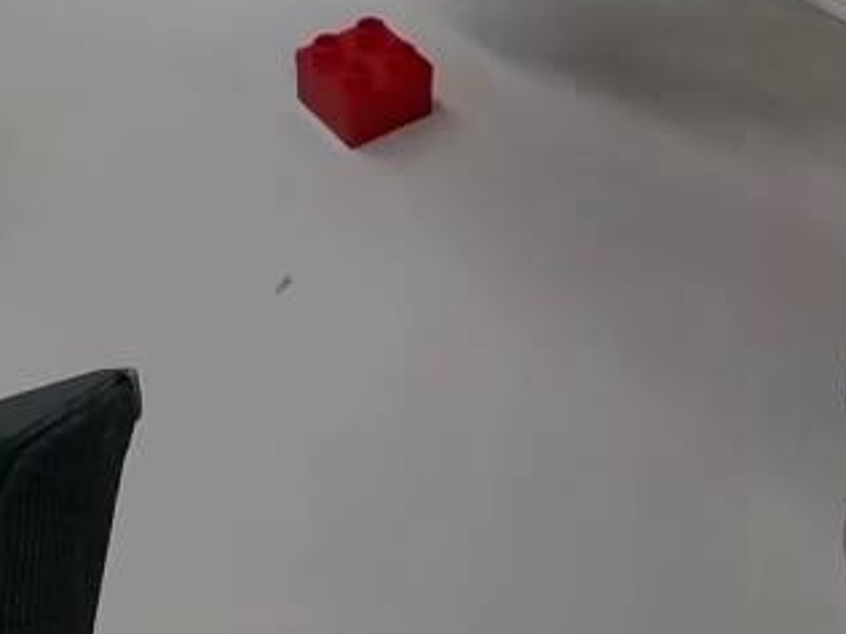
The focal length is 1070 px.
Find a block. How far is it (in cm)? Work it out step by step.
Position in the image: (365, 78)
Edges: (309, 106), (418, 55)
Size in pixels = sqrt((418 - 309)**2 + (106 - 55)**2) = 120 px
Real size ~ 3.6 cm
Distance from the camera = focal length * real size / size in pixels = 1070 * 3.6 / 120 = 32.1 cm
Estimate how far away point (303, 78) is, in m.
0.32
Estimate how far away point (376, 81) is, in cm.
30.9
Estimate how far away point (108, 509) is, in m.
0.10
